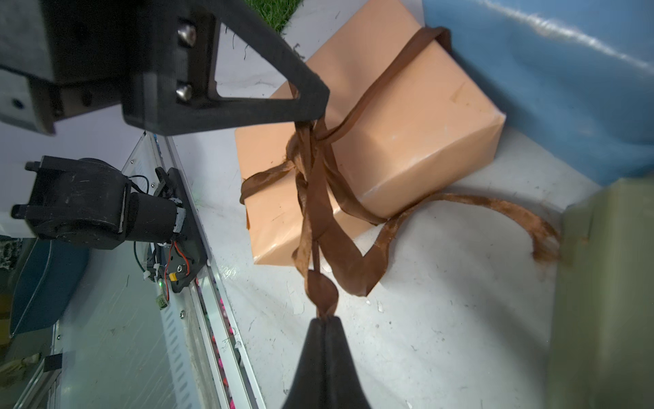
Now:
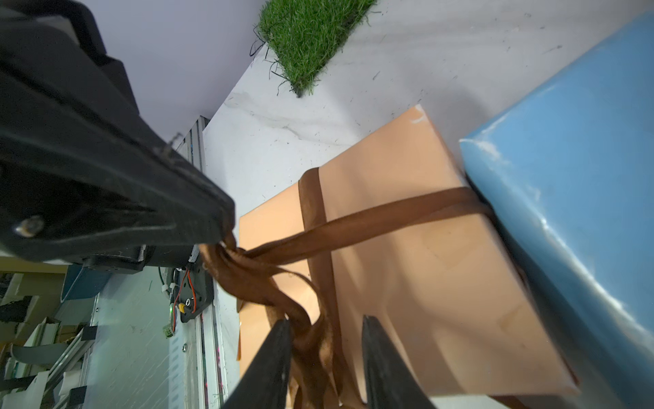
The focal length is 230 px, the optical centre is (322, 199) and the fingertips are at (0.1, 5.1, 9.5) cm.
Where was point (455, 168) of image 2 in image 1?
[414, 19]
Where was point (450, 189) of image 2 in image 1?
[414, 34]
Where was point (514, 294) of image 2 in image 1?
[459, 77]
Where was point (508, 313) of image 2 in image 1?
[456, 90]
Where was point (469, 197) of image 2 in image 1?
[427, 33]
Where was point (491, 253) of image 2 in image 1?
[441, 60]
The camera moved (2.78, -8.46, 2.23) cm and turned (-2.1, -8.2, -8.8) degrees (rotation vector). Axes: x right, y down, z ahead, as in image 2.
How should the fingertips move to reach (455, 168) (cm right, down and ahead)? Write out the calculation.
Same point in image 1: (414, 19)
Lens distortion: small, but non-square pixels can throw off triangulation
Depth by eye ≈ 11.1 cm
Right of the camera = (x - centre x) × depth / focal length = (455 - 322) × 11.1 / 230 = 6.4 cm
Down from the camera = (y - centre y) × depth / focal length = (168 - 199) × 11.1 / 230 = -1.5 cm
Offset = (right, down, depth) - fingertips = (6.4, -1.5, 11.1) - (0.1, 5.1, 9.5) = (6.3, -6.6, 1.6) cm
Between the fingers? no
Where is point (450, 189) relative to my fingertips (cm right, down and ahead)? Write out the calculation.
Same point in image 1: (414, 34)
Lens distortion: small, but non-square pixels can throw off triangulation
Depth by eye ≈ 10.8 cm
Right of the camera = (x - centre x) × depth / focal length = (450 - 322) × 10.8 / 230 = 6.0 cm
Down from the camera = (y - centre y) × depth / focal length = (189 - 199) × 10.8 / 230 = -0.5 cm
Offset = (right, down, depth) - fingertips = (6.0, -0.5, 10.8) - (0.1, 5.1, 9.5) = (5.9, -5.6, 1.3) cm
Between the fingers? no
